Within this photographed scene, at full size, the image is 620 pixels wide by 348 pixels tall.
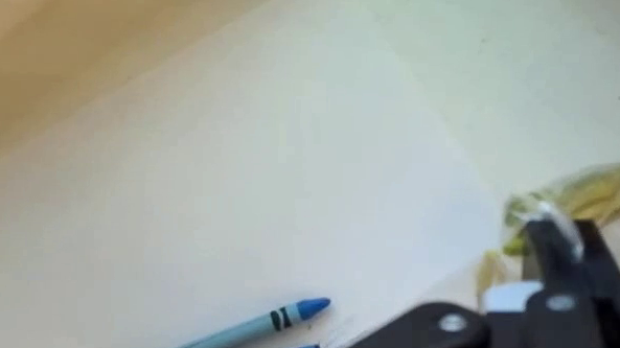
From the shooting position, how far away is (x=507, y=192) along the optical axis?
31.2 centimetres

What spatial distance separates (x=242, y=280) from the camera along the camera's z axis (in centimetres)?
32.1

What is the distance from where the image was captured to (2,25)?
0.370 meters

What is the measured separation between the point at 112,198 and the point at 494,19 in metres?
0.182

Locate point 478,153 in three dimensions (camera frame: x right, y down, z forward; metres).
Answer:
(0.071, -0.009, 0.318)

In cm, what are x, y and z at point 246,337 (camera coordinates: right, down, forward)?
(-2.4, 6.4, 30.7)

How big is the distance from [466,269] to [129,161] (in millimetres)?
151

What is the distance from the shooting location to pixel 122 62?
35.7 cm

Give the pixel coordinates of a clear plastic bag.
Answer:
[601, 198]

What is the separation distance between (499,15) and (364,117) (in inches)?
2.99

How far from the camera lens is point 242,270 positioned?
0.322m

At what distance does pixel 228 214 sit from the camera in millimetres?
329

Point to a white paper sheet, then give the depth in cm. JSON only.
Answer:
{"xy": [234, 157], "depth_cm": 33.6}

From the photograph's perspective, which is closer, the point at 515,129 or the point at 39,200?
the point at 515,129

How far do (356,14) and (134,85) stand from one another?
103 millimetres

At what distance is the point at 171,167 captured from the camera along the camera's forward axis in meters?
0.339

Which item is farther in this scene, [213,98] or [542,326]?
[213,98]

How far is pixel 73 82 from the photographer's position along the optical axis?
1.174 feet
